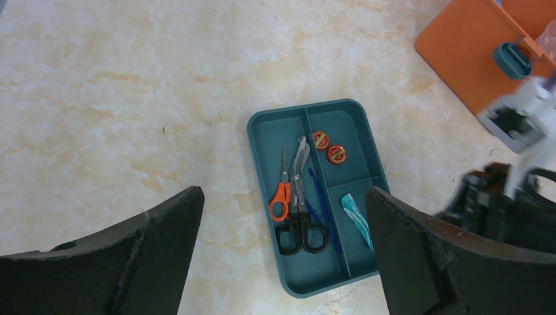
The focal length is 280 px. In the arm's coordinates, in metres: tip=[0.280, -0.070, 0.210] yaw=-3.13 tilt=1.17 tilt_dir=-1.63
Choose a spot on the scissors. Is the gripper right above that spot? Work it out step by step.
Scissors: at (282, 198)
Where the gripper would land: (252, 221)
Offset right in the picture ≈ 0.034 m
Offset up in the picture ≈ 0.028 m
Picture right, in the arm's axes = (cos(yaw), sin(yaw)) = (cos(-3.13), sin(-3.13)) = (-1.000, -0.012)
Picture up, in the arm's axes = (-sin(yaw), cos(yaw)) = (0.012, -1.000)
Move = offset right * picture right + offset up * picture up = 0.034 * (-1.000, -0.012) + 0.028 * (0.012, -1.000) = (-0.034, -0.028) m
Target = tip + move = (0.280, -0.070) + (-0.034, -0.028) = (0.246, -0.098) m
Distance to move = sqrt((-0.034)^2 + (-0.028)^2) = 0.044 m
Lined up (within 0.02 m)? 0.044 >= 0.02, so no
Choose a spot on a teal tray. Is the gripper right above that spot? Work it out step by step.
Teal tray: at (313, 272)
Where the gripper would land: (252, 221)
Offset right in the picture ≈ 0.073 m
Offset up in the picture ≈ -0.057 m
Picture right, in the arm's axes = (cos(yaw), sin(yaw)) = (cos(-3.13), sin(-3.13)) = (-1.000, -0.012)
Picture up, in the arm's axes = (-sin(yaw), cos(yaw)) = (0.012, -1.000)
Move = offset right * picture right + offset up * picture up = 0.073 * (-1.000, -0.012) + (-0.057) * (0.012, -1.000) = (-0.074, 0.056) m
Target = tip + move = (0.280, -0.070) + (-0.074, 0.056) = (0.206, -0.014) m
Distance to move = sqrt((-0.074)^2 + 0.056^2) = 0.093 m
Lined up (within 0.02 m)? 0.093 >= 0.02, so no
